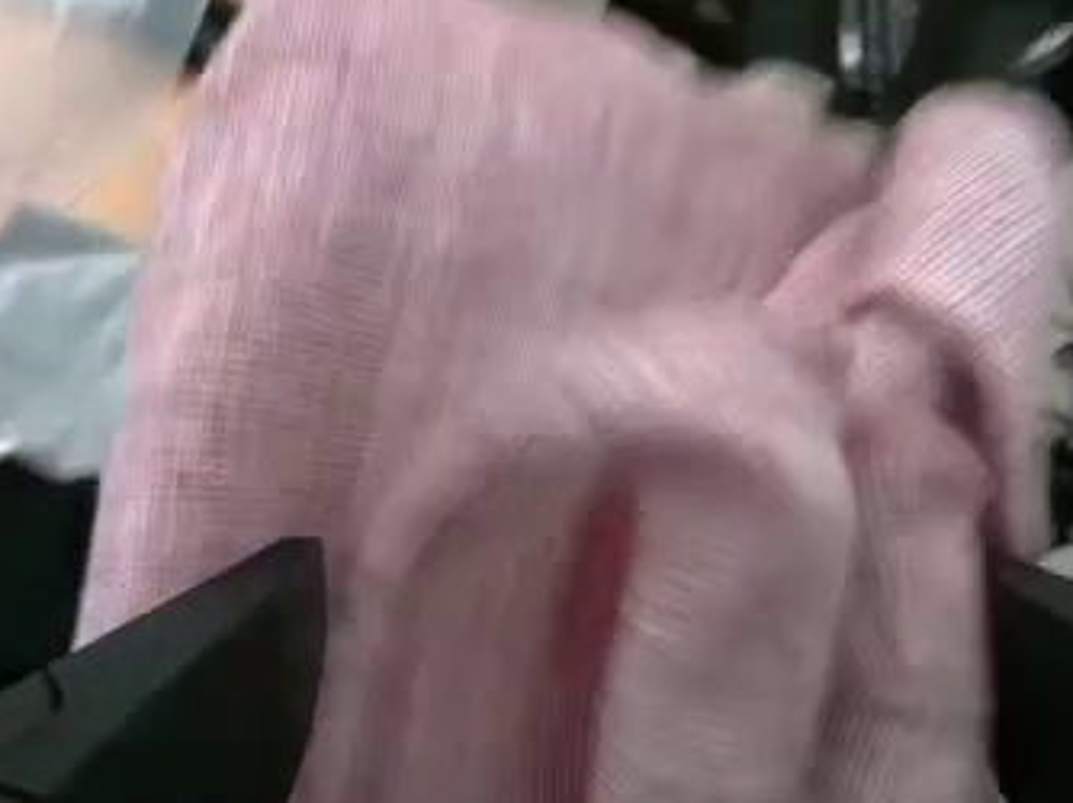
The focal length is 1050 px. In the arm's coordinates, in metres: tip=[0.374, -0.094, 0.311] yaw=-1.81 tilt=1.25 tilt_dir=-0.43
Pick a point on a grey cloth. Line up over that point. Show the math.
Grey cloth: pixel (17, 342)
Going straight down, the gripper lands at: (640, 589)
Error right in the image ≈ -0.117 m
Error up in the image ≈ 0.286 m
Image right, in the arm's axes = (cos(yaw), sin(yaw)) = (cos(-1.81), sin(-1.81)) = (-0.237, -0.972)
Image up, in the arm's axes = (-sin(yaw), cos(yaw)) = (0.972, -0.237)
Move = error right × image right + error up × image up = -0.117 × (-0.237, -0.972) + 0.286 × (0.972, -0.237) = (0.306, 0.046) m
Target = tip + move = (0.374, -0.094) + (0.306, 0.046) = (0.680, -0.048) m
Length of the move = √(0.306² + 0.046²) = 0.309 m
Already lined up (within 0.02 m)? 0.309 ≥ 0.02, so no
